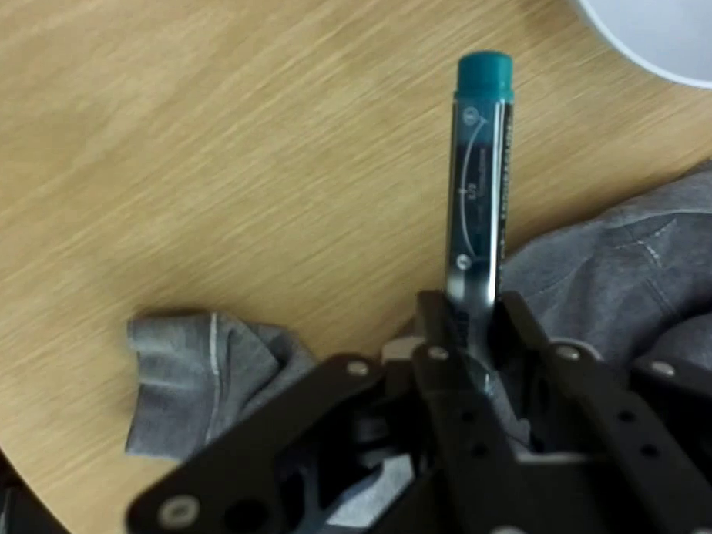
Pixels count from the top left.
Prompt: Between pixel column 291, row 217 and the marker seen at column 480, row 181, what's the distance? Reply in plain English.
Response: Somewhere around 14.7 centimetres.

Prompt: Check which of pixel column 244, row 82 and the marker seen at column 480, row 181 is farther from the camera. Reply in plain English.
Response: Pixel column 244, row 82.

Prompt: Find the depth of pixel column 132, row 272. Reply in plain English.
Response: 28.0 centimetres, roughly.

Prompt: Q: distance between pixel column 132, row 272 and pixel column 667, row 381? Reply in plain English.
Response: My estimate is 24.1 centimetres.

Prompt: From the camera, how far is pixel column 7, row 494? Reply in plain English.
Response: Maybe 123.9 centimetres.

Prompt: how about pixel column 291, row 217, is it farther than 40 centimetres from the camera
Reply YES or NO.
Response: NO

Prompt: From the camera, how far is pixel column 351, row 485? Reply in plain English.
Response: The depth is 11.8 centimetres.

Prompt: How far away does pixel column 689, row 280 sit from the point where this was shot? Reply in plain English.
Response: I'd estimate 30.0 centimetres.

